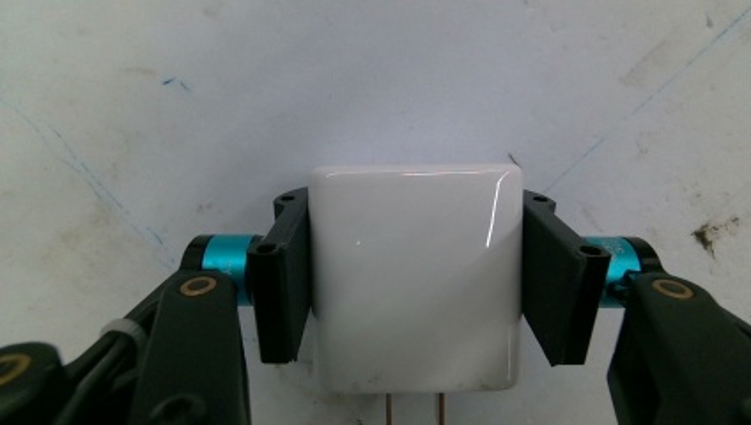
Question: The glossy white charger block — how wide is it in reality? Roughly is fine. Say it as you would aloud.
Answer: Thirty-nine millimetres.

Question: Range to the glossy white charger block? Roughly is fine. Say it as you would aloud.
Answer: Seventy-three millimetres.

